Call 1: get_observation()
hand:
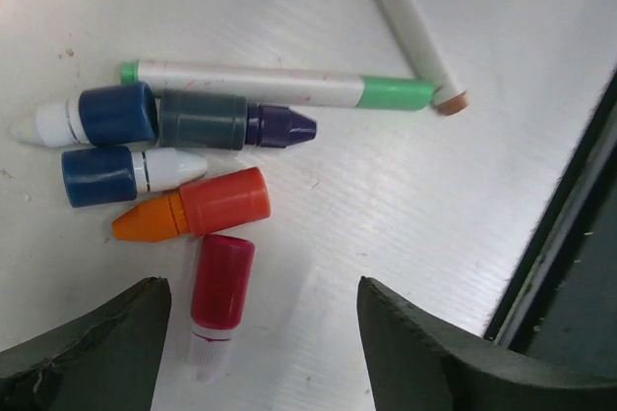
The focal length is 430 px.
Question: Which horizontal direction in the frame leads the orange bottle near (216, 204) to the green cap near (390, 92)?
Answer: Right

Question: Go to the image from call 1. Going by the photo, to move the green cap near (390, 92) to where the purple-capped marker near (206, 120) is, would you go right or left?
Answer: Left

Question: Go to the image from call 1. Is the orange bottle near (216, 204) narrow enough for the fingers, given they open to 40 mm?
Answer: Yep

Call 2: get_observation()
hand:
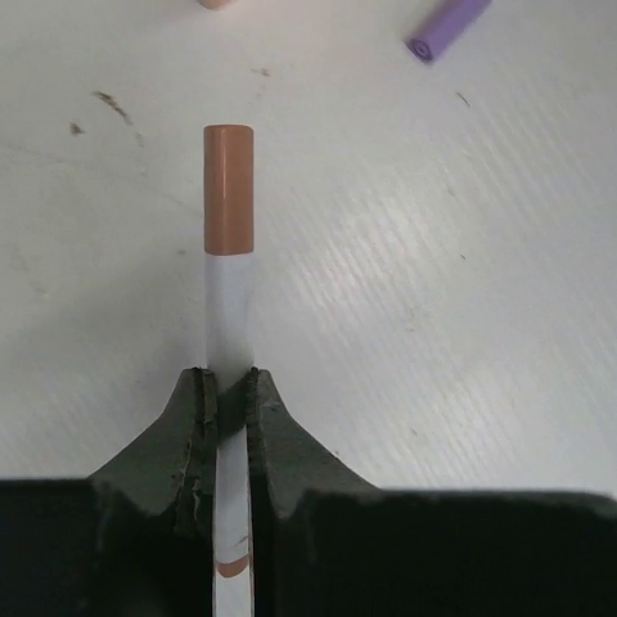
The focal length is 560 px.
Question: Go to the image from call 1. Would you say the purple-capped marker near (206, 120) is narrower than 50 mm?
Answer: Yep

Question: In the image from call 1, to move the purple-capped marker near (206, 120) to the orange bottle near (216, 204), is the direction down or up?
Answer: Down

